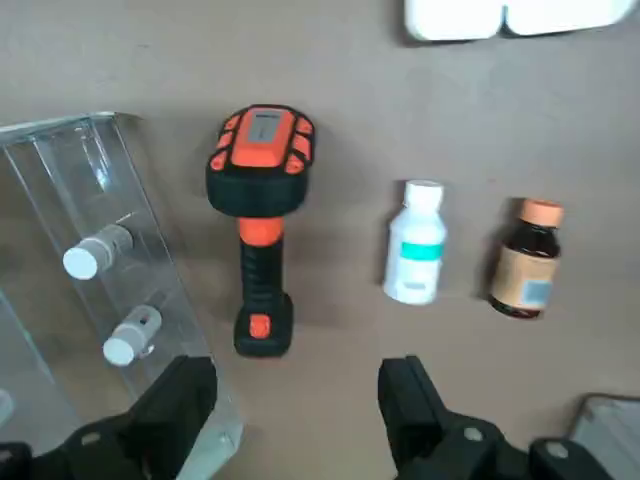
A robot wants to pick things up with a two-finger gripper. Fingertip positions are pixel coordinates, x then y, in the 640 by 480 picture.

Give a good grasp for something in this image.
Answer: [[198, 163], [321, 174]]

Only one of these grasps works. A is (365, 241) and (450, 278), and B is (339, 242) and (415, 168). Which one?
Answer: A

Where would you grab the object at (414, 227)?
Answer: [[376, 233], [449, 239]]

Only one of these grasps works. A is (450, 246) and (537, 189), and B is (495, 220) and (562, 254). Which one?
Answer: B

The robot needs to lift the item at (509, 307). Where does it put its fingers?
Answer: [[473, 282], [561, 231]]

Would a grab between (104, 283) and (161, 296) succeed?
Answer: No

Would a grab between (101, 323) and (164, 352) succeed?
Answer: Yes

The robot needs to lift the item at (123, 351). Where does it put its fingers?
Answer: [[111, 315], [159, 347]]

